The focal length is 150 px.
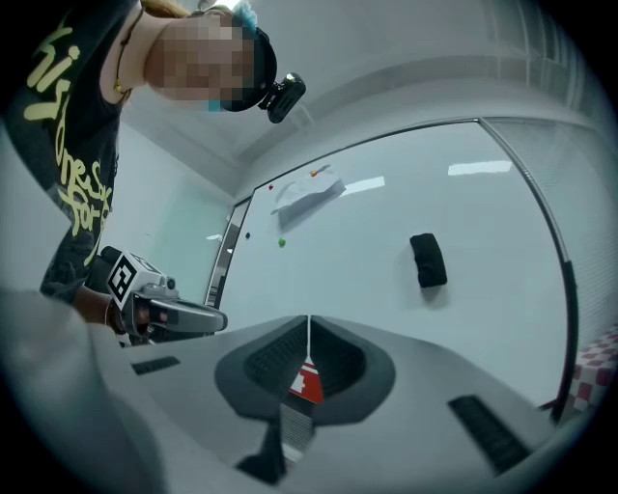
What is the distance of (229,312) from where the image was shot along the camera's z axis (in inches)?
20.59

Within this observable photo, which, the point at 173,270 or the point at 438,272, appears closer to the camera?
the point at 438,272

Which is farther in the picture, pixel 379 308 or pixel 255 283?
pixel 255 283

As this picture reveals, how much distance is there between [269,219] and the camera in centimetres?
62.8

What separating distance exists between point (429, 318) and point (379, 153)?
545 mm

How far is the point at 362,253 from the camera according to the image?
35.1cm

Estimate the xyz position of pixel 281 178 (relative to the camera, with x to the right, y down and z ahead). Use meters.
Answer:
(-0.145, -0.368, 0.749)

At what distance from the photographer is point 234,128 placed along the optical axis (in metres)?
1.607

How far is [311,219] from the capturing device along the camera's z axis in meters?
0.494

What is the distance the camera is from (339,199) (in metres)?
0.467

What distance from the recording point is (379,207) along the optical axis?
1.237 ft

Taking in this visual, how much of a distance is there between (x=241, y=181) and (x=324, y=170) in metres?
2.052

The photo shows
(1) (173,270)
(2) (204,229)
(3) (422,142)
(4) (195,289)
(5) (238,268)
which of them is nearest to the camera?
(3) (422,142)

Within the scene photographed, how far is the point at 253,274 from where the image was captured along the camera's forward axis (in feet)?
1.749

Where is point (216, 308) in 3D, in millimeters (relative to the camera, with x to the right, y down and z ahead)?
(-422, 291, 581)

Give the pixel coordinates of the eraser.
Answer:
(427, 260)

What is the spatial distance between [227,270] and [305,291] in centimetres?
46.3

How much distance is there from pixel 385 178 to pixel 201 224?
1997 millimetres
